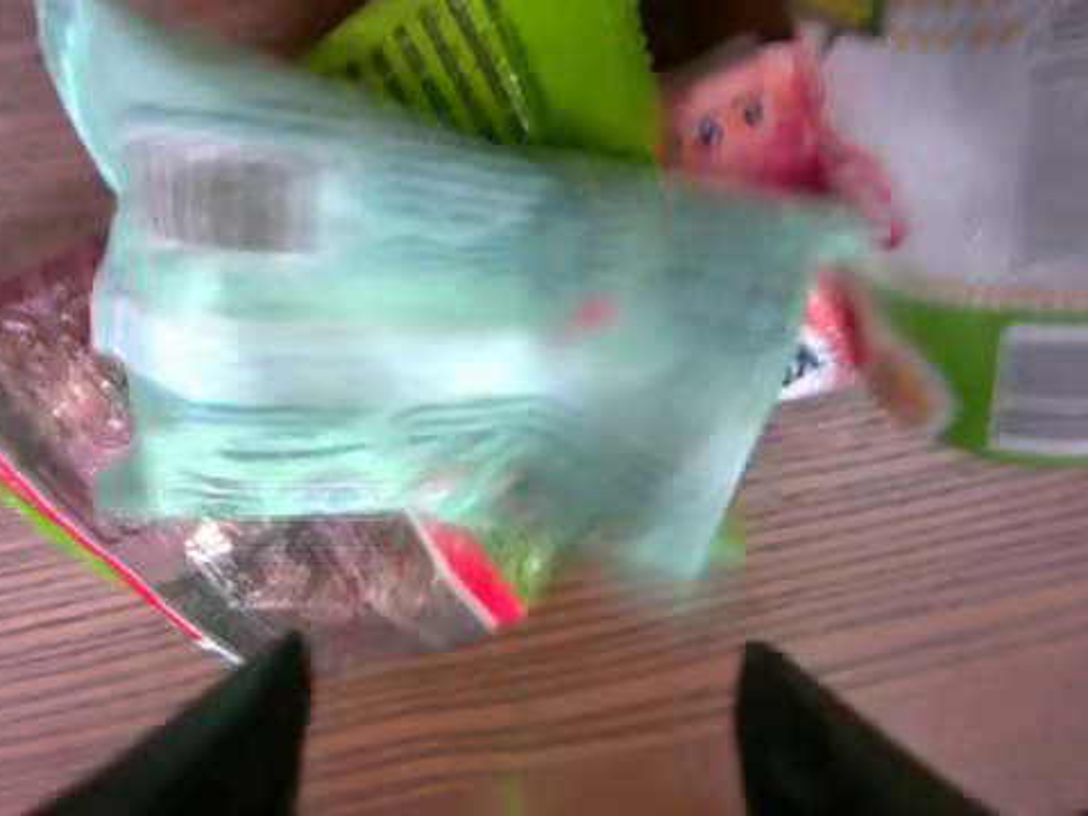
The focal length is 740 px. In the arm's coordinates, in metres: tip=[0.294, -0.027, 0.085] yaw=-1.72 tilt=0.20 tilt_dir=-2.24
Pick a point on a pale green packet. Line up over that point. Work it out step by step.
Pale green packet: pixel (463, 341)
Where the gripper would land: (482, 490)
Offset right in the image: about -0.002 m
Offset up in the image: about 0.029 m
Image right, in the arm's axes = (cos(yaw), sin(yaw)) = (cos(-1.72), sin(-1.72)) = (-0.149, -0.989)
Image up, in the arm's axes = (-sin(yaw), cos(yaw)) = (0.989, -0.149)
Move = offset right * image right + offset up * image up = -0.002 * (-0.149, -0.989) + 0.029 * (0.989, -0.149) = (0.029, -0.002) m
New position = tip + move = (0.294, -0.027) + (0.029, -0.002) = (0.323, -0.029) m
Length of the move = sqrt(0.029^2 + (-0.002)^2) = 0.029 m
Lined up before the move (within 0.02 m)? 0.029 >= 0.02, so no
